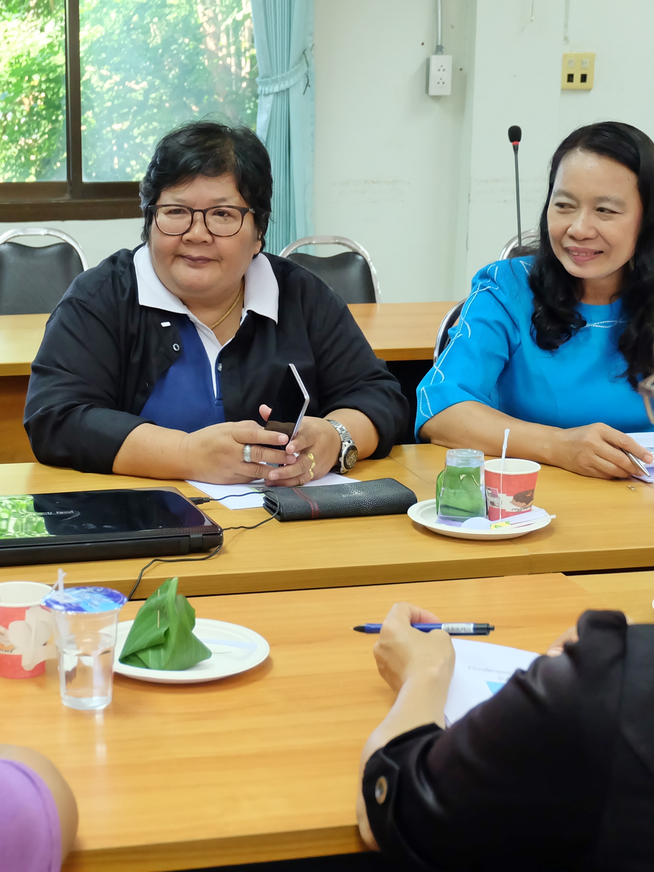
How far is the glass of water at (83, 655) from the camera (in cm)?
162.1
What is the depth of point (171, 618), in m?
1.658
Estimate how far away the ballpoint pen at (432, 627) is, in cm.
178.5
